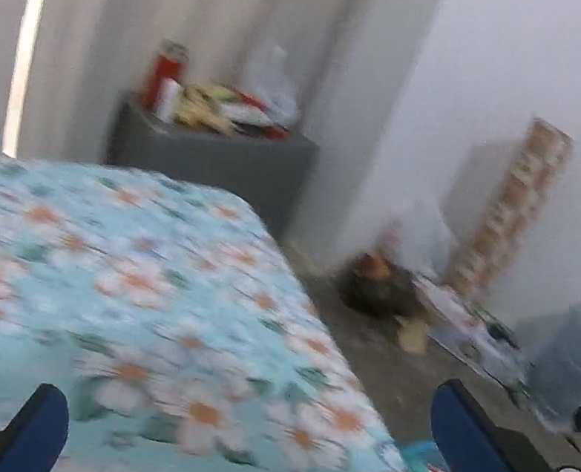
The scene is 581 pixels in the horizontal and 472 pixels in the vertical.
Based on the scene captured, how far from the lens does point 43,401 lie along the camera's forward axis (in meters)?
0.087

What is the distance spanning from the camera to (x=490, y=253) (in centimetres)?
148.2

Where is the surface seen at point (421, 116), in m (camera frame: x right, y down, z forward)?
(0.432, -0.390, 1.416)

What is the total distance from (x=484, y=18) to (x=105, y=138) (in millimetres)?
1262

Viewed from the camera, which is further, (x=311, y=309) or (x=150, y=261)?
(x=311, y=309)

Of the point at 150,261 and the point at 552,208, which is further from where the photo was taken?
the point at 552,208

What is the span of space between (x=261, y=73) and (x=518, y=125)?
99.3 cm

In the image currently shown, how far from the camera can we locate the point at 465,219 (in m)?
1.768

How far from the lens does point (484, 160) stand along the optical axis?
1700 millimetres

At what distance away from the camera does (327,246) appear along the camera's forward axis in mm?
1560

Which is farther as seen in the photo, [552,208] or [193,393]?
[552,208]

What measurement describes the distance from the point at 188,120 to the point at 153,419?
3.230 ft

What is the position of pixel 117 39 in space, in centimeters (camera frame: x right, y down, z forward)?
(-43.4, -51.4, 104.0)

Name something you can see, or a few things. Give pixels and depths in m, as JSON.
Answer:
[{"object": "flowered table", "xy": [71, 355], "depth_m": 0.288}]

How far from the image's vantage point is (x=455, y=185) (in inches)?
69.54

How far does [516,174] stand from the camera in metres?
1.400

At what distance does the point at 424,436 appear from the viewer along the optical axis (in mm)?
1048

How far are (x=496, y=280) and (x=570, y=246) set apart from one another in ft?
1.090
